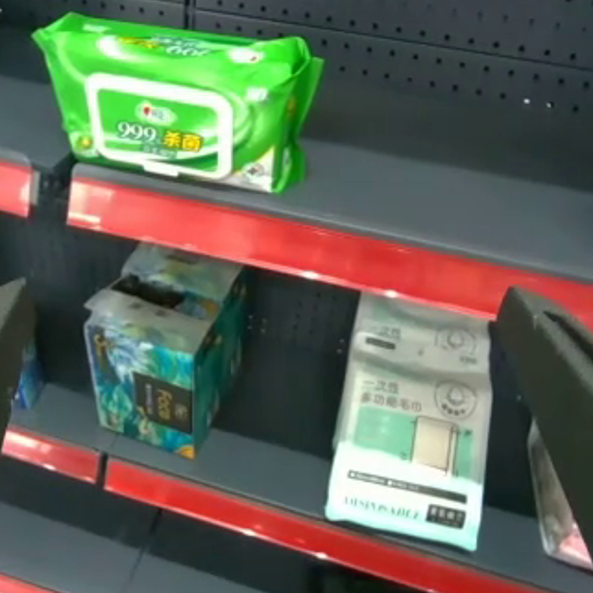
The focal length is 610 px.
width of the green wipes pack?
Answer:
10.7 cm.
Let me know the depth of the green wipes pack.
Answer:
42.5 cm.
How long is the green wipes pack?
Answer:
18.6 cm.
